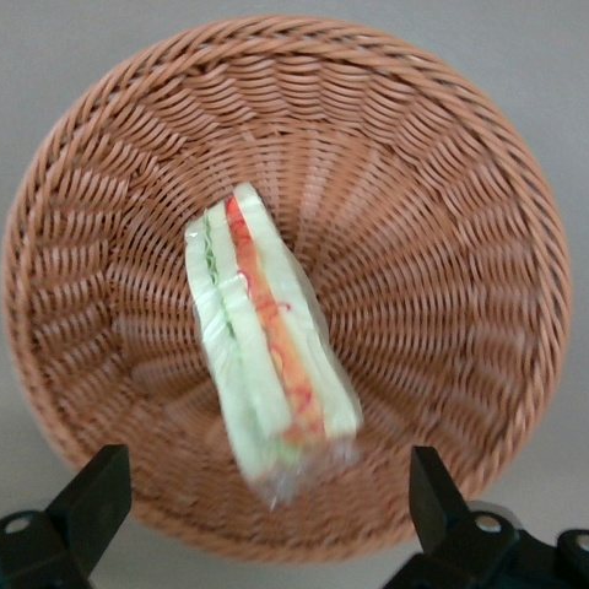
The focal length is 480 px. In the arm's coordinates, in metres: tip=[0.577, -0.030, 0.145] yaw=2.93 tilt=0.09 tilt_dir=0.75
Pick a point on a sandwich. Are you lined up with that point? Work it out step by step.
Sandwich: at (266, 346)
Where the gripper would land: (278, 428)
Offset right in the picture: about -0.006 m
Offset up in the picture: about 0.024 m
Picture right, in the arm's axes = (cos(yaw), sin(yaw)) = (cos(2.93), sin(2.93)) = (-0.978, 0.210)
Picture up, in the arm's axes = (-sin(yaw), cos(yaw)) = (-0.210, -0.978)
Move = offset right * picture right + offset up * picture up = -0.006 * (-0.978, 0.210) + 0.024 * (-0.210, -0.978) = (0.001, -0.025) m
Target = tip + move = (0.577, -0.030) + (0.001, -0.025) = (0.578, -0.055) m
Distance to move = sqrt(0.001^2 + (-0.025)^2) = 0.025 m
Lined up (within 0.02 m)? 0.025 >= 0.02, so no
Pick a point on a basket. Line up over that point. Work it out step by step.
Basket: at (441, 184)
Where the gripper would land: (278, 428)
Offset right in the picture: about 0.081 m
Offset up in the picture: about 0.089 m
Picture right, in the arm's axes = (cos(yaw), sin(yaw)) = (cos(2.93), sin(2.93)) = (-0.978, 0.210)
Picture up, in the arm's axes = (-sin(yaw), cos(yaw)) = (-0.210, -0.978)
Move = offset right * picture right + offset up * picture up = 0.081 * (-0.978, 0.210) + 0.089 * (-0.210, -0.978) = (-0.098, -0.070) m
Target = tip + move = (0.577, -0.030) + (-0.098, -0.070) = (0.479, -0.100) m
Distance to move = sqrt((-0.098)^2 + (-0.070)^2) = 0.120 m
Lined up already (within 0.02 m)? 0.120 >= 0.02, so no
